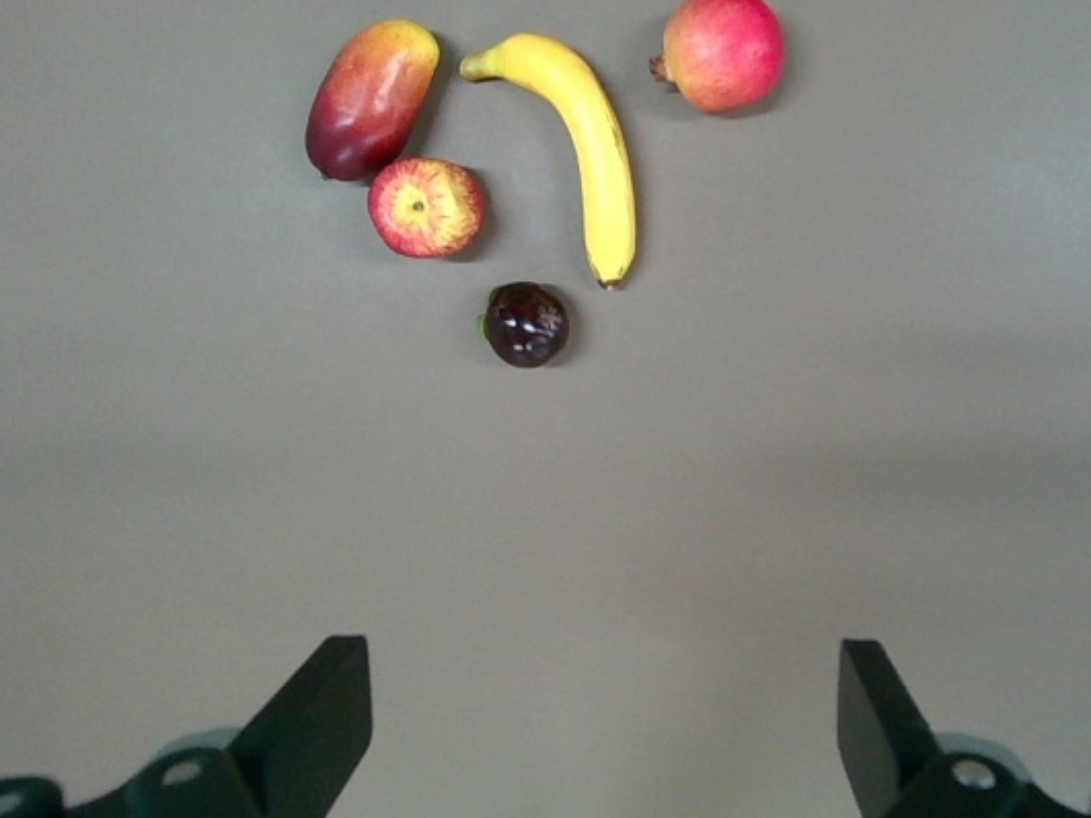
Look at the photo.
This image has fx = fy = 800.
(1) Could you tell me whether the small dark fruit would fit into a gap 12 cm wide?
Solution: yes
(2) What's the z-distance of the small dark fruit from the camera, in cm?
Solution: 54.9
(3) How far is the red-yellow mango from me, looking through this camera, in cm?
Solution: 52.9
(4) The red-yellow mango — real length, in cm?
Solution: 11.7
